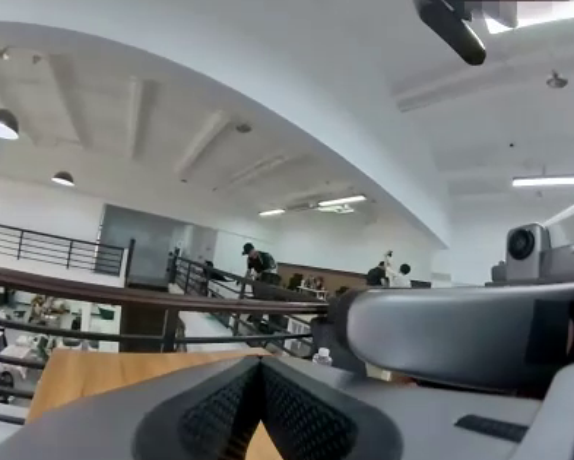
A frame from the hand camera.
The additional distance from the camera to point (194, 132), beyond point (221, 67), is 9.6ft.
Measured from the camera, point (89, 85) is 7.9ft away.
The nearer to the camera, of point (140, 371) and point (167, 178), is point (140, 371).
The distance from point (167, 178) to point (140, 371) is 19.9ft.
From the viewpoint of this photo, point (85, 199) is 14.0ft away.
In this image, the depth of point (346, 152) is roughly 5.3ft.
